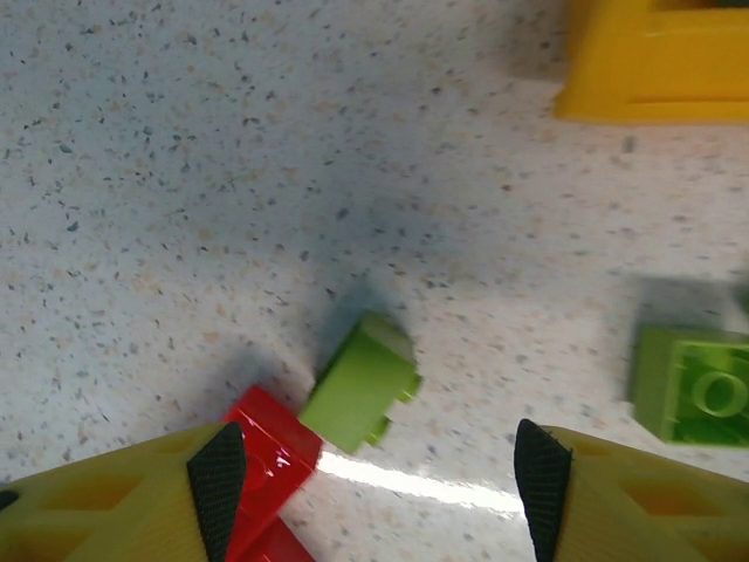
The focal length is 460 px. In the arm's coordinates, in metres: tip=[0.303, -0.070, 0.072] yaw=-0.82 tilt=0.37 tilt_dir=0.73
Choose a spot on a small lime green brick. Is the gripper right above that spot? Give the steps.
Small lime green brick: pixel (361, 384)
Where the gripper would land: (380, 393)
Error right in the image ≈ -0.005 m
Error up in the image ≈ 0.003 m
Image right, in the arm's axes = (cos(yaw), sin(yaw)) = (cos(-0.82), sin(-0.82)) = (0.682, -0.731)
Image up, in the arm's axes = (-sin(yaw), cos(yaw)) = (0.731, 0.682)
Move = error right × image right + error up × image up = -0.005 × (0.682, -0.731) + 0.003 × (0.731, 0.682) = (-0.001, 0.006) m
Target = tip + move = (0.303, -0.070) + (-0.001, 0.006) = (0.302, -0.064) m
Distance to move = √((-0.001)² + 0.006²) = 0.006 m
Lined up (within 0.02 m)? 0.006 < 0.02, so yes
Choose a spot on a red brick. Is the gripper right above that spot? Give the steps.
Red brick: pixel (266, 450)
Where the gripper would land: (380, 393)
Error right in the image ≈ -0.034 m
Error up in the image ≈ -0.020 m
Image right, in the arm's axes = (cos(yaw), sin(yaw)) = (cos(-0.82), sin(-0.82)) = (0.682, -0.731)
Image up, in the arm's axes = (-sin(yaw), cos(yaw)) = (0.731, 0.682)
Move = error right × image right + error up × image up = -0.034 × (0.682, -0.731) + (-0.020) × (0.731, 0.682) = (-0.038, 0.011) m
Target = tip + move = (0.303, -0.070) + (-0.038, 0.011) = (0.265, -0.059) m
Distance to move = √((-0.038)² + 0.011²) = 0.040 m
Lined up (within 0.02 m)? 0.040 ≥ 0.02, so no
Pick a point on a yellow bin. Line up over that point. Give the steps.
Yellow bin: pixel (655, 70)
Where the gripper would land: (380, 393)
Error right in the image ≈ 0.064 m
Error up in the image ≈ 0.082 m
Image right, in the arm's axes = (cos(yaw), sin(yaw)) = (cos(-0.82), sin(-0.82)) = (0.682, -0.731)
Image up, in the arm's axes = (-sin(yaw), cos(yaw)) = (0.731, 0.682)
Move = error right × image right + error up × image up = 0.064 × (0.682, -0.731) + 0.082 × (0.731, 0.682) = (0.104, 0.009) m
Target = tip + move = (0.303, -0.070) + (0.104, 0.009) = (0.407, -0.061) m
Distance to move = √(0.104² + 0.009²) = 0.104 m
Lined up before the move (within 0.02 m)? 0.104 ≥ 0.02, so no
